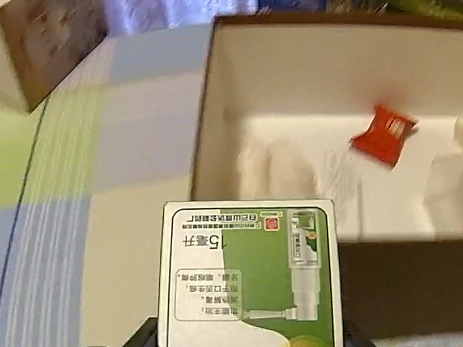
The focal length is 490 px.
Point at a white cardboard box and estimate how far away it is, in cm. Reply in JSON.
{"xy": [17, 19], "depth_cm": 43.5}
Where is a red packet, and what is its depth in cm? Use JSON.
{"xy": [386, 133], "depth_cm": 43.3}
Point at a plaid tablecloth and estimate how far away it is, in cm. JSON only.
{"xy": [49, 215], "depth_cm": 40.6}
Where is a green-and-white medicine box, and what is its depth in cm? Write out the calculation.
Location: (252, 319)
Endpoints: (157, 333), (341, 330)
Span in the image = sqrt((341 - 157)^2 + (333 - 330)^2) = 184 px
Physical span: about 5.2 cm
Distance from the camera = focal length * physical span / span in the image = 490 * 5.2 / 184 = 13.8 cm
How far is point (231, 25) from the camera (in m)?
0.403
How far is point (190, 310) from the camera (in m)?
0.136
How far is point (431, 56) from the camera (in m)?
0.420
